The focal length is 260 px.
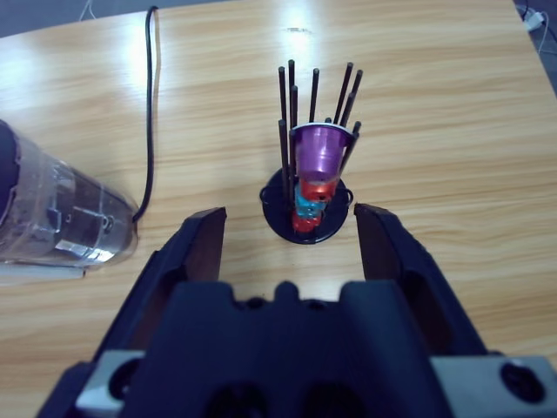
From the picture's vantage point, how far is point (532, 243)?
0.32m

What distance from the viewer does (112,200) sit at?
0.29m

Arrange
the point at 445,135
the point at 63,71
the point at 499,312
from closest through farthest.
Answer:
the point at 499,312, the point at 445,135, the point at 63,71

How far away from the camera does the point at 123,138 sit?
14.24 inches

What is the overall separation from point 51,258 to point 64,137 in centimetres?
22.8

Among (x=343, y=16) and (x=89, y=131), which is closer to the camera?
(x=89, y=131)

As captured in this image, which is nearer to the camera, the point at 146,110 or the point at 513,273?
the point at 513,273

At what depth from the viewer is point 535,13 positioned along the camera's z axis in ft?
4.16

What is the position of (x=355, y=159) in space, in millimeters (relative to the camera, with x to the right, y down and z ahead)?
(95, -84, 351)

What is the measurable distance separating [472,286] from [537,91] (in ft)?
1.06

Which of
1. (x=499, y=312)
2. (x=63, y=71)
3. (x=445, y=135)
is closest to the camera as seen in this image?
(x=499, y=312)

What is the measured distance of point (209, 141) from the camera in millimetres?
360

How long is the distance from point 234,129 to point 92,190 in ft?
0.62

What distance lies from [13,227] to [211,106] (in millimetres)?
274

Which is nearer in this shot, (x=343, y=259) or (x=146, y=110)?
(x=343, y=259)

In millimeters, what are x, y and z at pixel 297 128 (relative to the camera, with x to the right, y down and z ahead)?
(6, -50, 141)

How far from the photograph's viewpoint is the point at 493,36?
1.310 ft

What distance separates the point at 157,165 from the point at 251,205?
143 millimetres

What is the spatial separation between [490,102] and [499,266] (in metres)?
0.24

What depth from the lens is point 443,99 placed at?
372 millimetres

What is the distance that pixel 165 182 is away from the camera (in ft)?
1.14

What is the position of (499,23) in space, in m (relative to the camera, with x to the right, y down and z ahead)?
(0.351, -0.326, 0.406)

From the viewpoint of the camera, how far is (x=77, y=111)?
37.2cm
